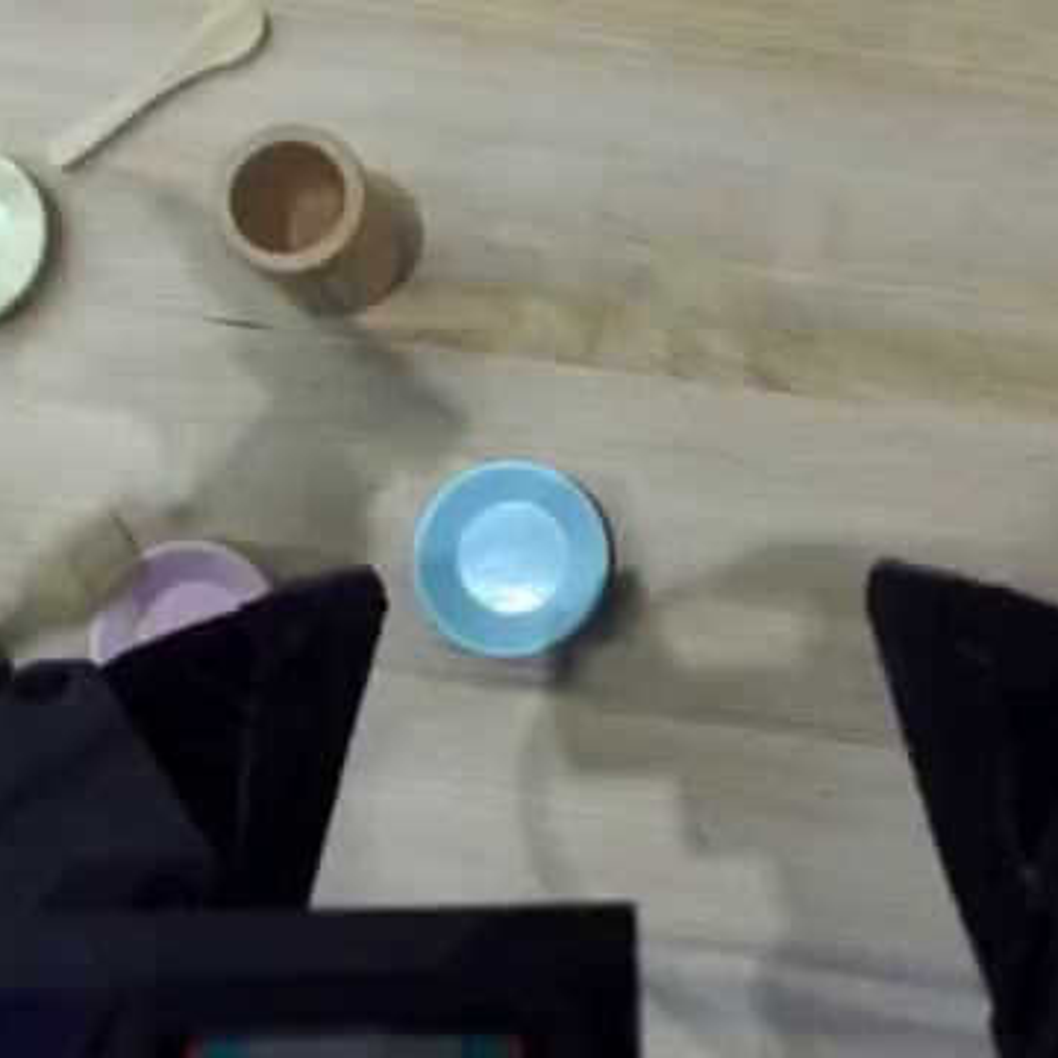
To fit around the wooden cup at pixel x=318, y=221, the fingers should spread 0.053 meters.
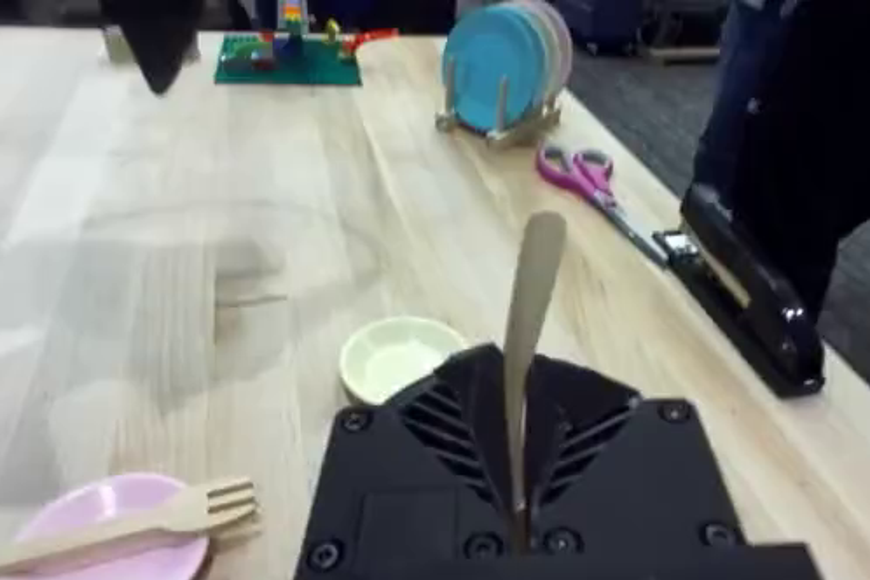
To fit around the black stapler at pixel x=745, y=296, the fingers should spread 0.057 meters.
